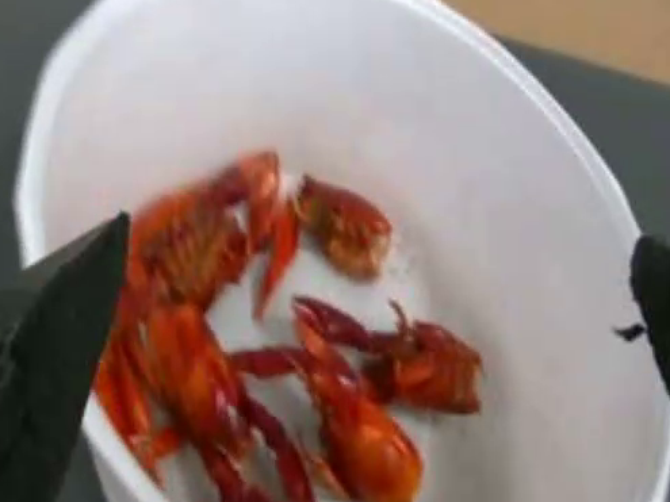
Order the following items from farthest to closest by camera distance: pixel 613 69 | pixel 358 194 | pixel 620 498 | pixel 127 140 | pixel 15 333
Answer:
pixel 613 69
pixel 358 194
pixel 127 140
pixel 620 498
pixel 15 333

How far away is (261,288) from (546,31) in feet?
1.354

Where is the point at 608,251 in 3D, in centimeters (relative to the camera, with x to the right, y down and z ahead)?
(12.2, 0.0, 29.1)

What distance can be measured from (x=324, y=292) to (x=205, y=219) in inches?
2.70

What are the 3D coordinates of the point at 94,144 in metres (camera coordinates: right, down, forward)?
(-0.101, -0.034, 0.270)

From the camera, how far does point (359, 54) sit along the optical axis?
1.089 feet

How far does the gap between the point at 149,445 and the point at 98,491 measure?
0.083ft

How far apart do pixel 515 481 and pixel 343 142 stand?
6.04 inches

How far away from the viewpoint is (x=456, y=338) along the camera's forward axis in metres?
0.334

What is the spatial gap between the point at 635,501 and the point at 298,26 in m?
0.216

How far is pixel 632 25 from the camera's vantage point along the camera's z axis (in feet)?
2.255

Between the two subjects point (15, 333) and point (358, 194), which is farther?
point (358, 194)

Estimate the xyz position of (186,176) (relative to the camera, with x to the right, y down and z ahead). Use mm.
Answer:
(-75, -28, 327)

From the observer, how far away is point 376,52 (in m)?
0.331

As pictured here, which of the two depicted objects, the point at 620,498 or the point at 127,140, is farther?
the point at 127,140

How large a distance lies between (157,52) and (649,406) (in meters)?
0.233

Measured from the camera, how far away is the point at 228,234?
31.9cm

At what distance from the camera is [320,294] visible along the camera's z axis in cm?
34.0

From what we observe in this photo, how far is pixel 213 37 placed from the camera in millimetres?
310

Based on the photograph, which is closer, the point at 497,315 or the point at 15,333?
the point at 15,333

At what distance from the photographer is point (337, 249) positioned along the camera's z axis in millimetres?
345

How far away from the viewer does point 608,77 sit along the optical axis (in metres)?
0.591

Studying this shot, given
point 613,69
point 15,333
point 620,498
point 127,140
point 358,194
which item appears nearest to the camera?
point 15,333
